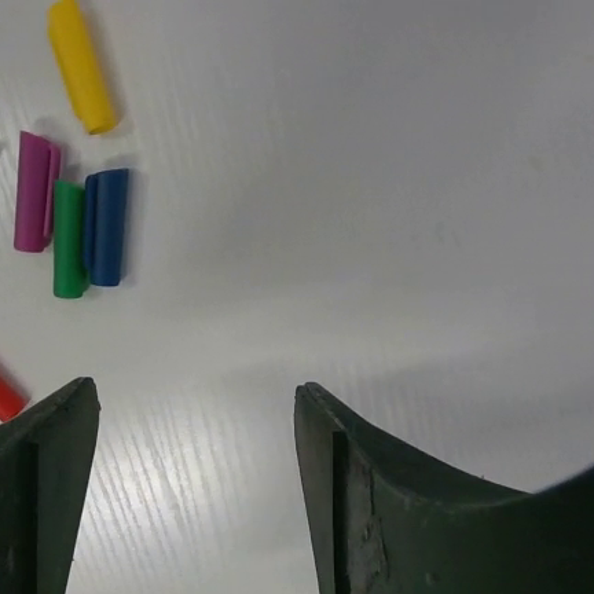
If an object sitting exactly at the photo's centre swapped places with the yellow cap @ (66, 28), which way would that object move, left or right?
left

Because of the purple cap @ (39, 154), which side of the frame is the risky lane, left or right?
left

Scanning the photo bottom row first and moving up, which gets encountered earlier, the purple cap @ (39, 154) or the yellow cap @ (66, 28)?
the purple cap

